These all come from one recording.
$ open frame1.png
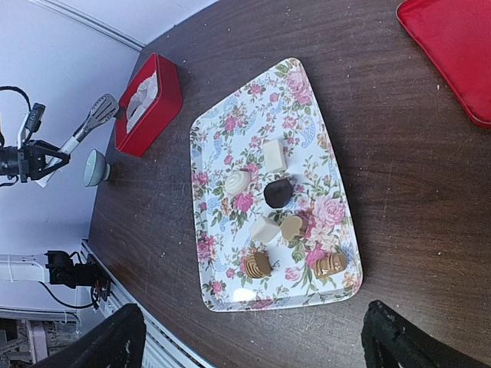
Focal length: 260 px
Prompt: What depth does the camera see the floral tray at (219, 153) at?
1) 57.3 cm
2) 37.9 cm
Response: 2

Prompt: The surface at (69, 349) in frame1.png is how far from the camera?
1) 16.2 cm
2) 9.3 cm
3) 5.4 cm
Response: 3

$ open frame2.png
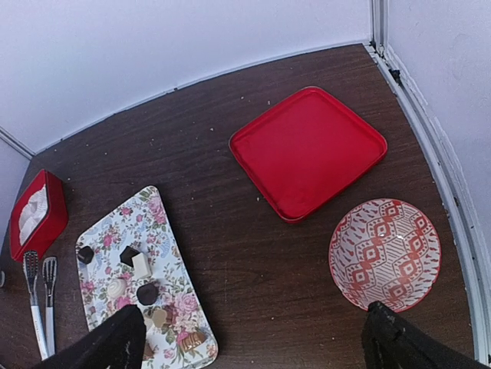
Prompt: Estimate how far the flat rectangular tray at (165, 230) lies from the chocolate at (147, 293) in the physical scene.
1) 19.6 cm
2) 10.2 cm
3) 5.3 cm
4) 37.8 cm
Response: 2

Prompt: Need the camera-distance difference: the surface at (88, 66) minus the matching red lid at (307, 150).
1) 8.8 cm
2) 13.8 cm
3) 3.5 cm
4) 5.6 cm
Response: 2

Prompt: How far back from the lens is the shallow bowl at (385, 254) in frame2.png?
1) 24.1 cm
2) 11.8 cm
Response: 1

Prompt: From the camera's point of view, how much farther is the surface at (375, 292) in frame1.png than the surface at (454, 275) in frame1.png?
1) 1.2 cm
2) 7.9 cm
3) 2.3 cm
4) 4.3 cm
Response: 4

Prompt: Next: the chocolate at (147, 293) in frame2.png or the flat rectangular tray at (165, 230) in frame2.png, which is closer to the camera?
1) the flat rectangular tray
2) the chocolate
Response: 2

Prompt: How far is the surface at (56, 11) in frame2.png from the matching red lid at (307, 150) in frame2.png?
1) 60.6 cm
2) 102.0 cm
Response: 1

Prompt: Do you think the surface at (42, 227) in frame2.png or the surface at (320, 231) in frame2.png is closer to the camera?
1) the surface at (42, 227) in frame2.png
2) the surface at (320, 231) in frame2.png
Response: 2

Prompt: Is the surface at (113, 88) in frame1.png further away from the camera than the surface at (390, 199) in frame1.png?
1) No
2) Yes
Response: 2

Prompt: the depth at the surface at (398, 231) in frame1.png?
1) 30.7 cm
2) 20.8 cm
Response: 2

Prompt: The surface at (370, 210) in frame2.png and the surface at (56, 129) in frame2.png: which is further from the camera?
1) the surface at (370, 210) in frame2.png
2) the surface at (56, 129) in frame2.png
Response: 2

